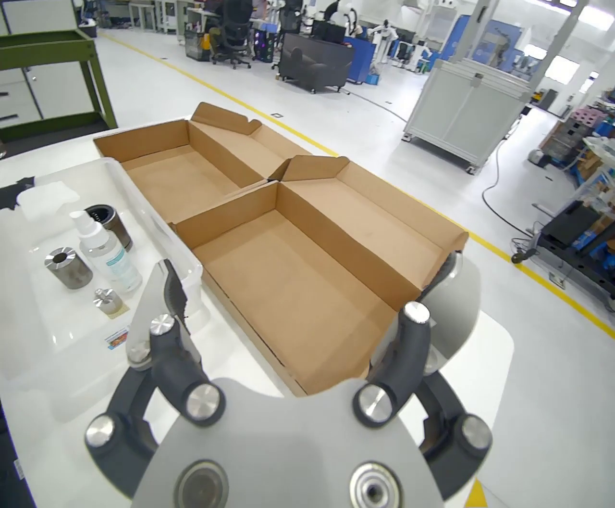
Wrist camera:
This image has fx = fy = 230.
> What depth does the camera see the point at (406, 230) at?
About 0.49 m from the camera.
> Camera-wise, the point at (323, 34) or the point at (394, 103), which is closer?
That would be the point at (323, 34).
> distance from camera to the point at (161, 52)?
About 3.29 m from the camera.
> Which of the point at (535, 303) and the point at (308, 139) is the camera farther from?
The point at (308, 139), I'd say.
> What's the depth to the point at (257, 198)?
The point at (257, 198) sits about 0.44 m away.
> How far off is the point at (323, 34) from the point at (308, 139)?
Roughly 1.95 m in a straight line.
